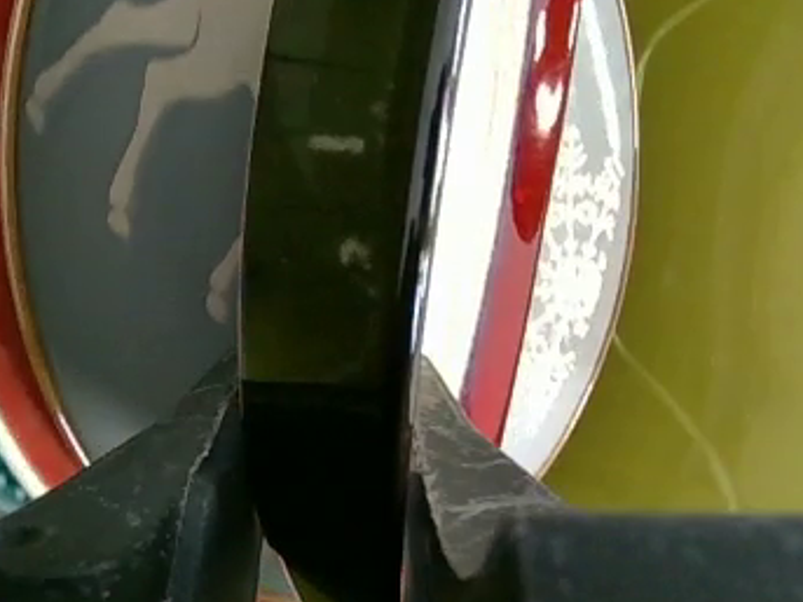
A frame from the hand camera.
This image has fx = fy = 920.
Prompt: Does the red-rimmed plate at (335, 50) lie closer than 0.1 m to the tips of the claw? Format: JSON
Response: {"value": true}

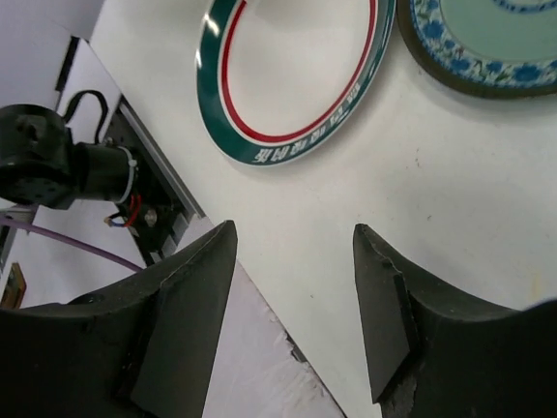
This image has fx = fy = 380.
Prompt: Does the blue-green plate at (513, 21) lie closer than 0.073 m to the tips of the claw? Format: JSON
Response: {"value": false}

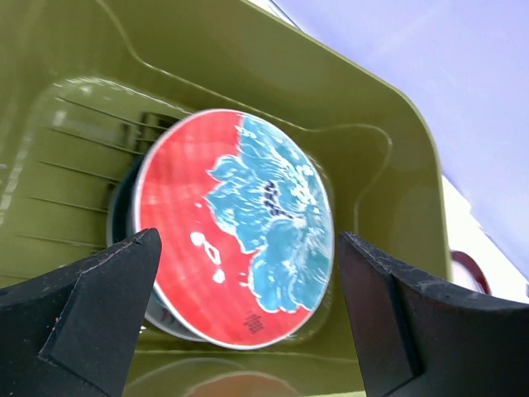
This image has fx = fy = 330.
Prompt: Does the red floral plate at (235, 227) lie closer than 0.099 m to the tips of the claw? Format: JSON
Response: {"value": false}

